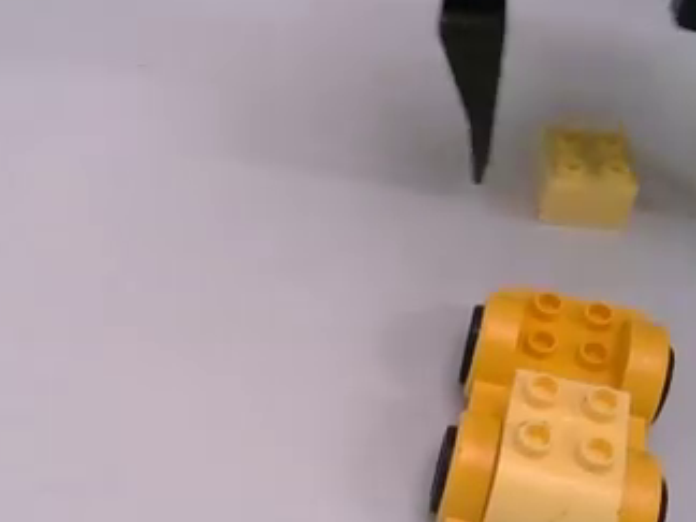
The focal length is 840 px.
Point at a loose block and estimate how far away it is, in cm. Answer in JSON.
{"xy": [585, 181], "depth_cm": 30.9}
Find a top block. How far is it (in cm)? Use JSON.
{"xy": [557, 493], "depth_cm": 21.6}
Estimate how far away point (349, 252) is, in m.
0.32
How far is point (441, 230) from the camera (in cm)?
32.4
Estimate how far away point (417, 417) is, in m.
0.28
